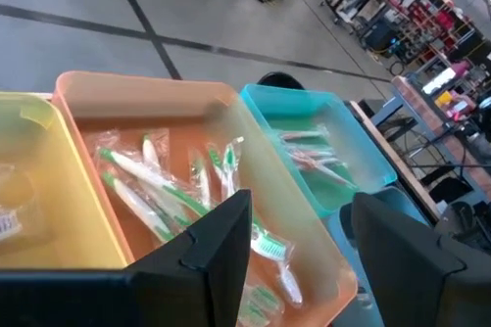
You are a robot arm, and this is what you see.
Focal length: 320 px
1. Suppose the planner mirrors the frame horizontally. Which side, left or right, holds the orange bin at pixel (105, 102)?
right
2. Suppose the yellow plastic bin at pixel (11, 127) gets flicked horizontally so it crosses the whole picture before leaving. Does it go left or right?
right
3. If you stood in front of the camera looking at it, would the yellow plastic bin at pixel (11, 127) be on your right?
yes
